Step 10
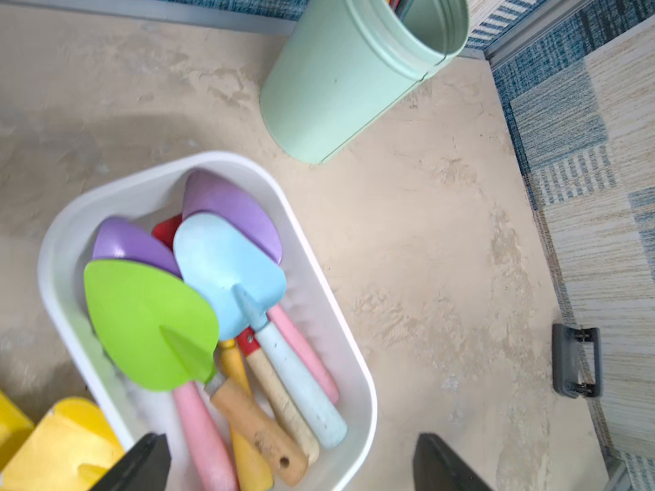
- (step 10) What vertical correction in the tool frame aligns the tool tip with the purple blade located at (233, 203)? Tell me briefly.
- Moving 2.7 cm up aligns it.
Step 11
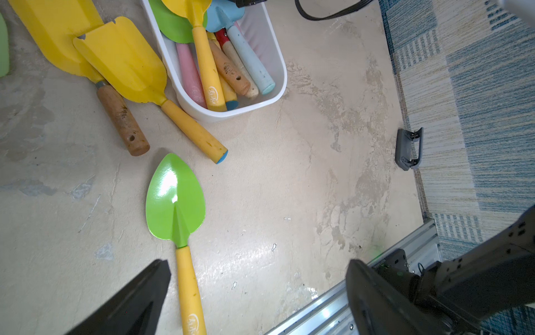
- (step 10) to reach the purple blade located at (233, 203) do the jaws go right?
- no
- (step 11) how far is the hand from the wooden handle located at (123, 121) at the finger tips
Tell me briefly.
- The wooden handle located at (123, 121) is 20.9 cm away.
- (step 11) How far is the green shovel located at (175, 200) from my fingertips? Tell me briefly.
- Distance is 17.9 cm.
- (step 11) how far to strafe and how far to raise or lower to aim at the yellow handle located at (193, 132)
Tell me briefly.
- Approximately 8.6 cm to the left and 0.9 cm up.
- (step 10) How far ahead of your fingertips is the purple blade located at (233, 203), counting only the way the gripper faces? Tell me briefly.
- Around 15.8 cm forward.
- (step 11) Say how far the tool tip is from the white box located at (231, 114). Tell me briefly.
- It's 17.6 cm.
